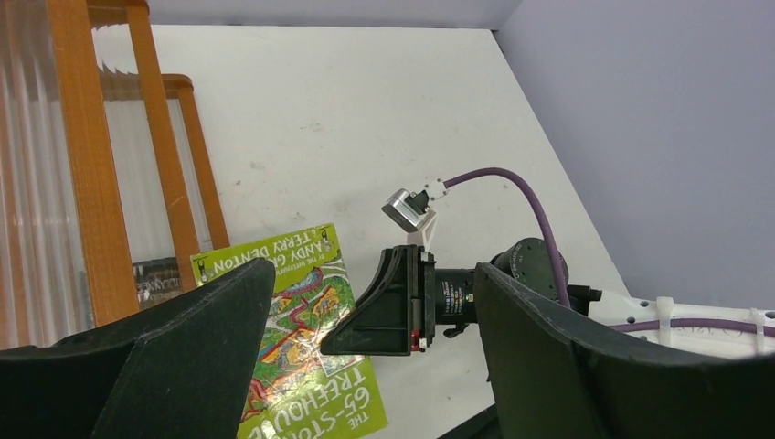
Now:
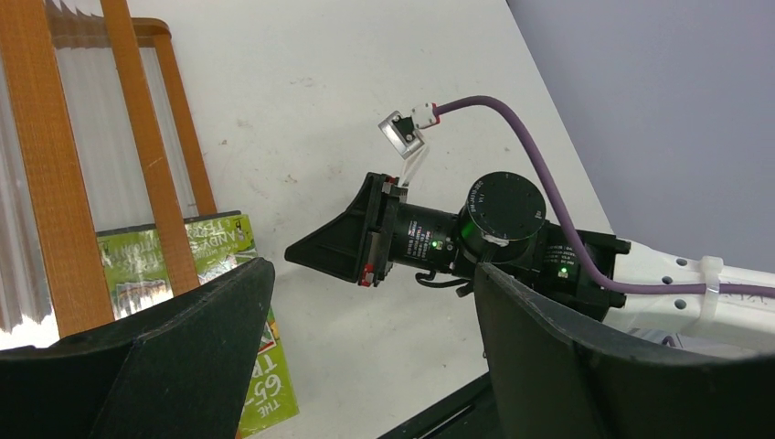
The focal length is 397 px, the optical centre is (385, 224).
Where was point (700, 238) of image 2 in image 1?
[700, 270]
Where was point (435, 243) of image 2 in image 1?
moved
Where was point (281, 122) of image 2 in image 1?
[291, 163]
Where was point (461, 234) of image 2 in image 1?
moved
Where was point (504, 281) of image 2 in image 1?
on the gripper
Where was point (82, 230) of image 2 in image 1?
[121, 257]
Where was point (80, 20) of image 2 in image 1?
[118, 78]
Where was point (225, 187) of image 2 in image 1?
[238, 224]
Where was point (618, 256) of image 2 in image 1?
moved
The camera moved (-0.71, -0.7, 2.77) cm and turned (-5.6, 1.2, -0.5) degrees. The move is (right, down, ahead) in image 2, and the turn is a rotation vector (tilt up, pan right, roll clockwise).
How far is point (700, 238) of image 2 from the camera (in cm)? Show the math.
Match in image 1: (700, 270)
Lens distortion: small
With the camera's turn undone = (700, 270) rotated by (5.6, -1.2, 0.5) degrees = (684, 233)
Parallax in x = 684 - 700 = -16 px
Pixels from centre = 684 - 385 = 299 px
Depth = (focal length * move right - pixels from centre * move ahead) / parallax = (397 * (-0.71) - 299 * 2.77) / (-16) = (-281.87 - 828.23) / (-16) = -1110.1 / (-16) = 69.4 cm
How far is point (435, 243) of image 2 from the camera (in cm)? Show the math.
Match in image 1: it moved, so can't triangulate
Depth by eye ≈ 33.6 cm
